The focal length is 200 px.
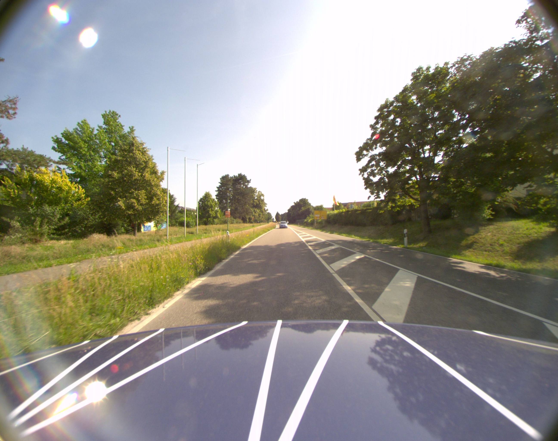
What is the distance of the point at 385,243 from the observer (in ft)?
45.9

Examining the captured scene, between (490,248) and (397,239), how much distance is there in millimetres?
6163

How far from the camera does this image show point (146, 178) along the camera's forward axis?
15719 mm

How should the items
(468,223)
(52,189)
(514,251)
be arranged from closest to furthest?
(514,251) < (468,223) < (52,189)

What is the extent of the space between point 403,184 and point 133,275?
572 inches

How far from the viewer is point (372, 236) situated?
1857 centimetres

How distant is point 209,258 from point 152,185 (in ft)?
41.5

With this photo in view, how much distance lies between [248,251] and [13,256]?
878 centimetres

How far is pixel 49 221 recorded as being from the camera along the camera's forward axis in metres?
12.2

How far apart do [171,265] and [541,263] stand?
39.3ft

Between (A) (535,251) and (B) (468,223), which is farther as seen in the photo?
(B) (468,223)

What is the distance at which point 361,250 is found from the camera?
11.0 metres

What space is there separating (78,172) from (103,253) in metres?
23.8

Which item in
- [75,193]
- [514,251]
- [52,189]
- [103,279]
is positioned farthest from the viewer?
[75,193]

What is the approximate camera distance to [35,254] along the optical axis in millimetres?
9020

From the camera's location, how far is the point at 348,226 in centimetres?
2855

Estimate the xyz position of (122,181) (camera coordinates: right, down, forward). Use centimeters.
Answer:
(-1222, -318, 1520)

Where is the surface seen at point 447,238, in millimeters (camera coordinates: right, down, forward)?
(9713, 938, 11384)

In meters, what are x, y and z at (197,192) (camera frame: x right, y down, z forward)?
(-9.12, -3.38, 21.71)

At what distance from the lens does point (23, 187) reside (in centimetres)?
1556

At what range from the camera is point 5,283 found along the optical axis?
5.26m

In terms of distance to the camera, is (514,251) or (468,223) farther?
(468,223)

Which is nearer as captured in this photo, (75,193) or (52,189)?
(52,189)
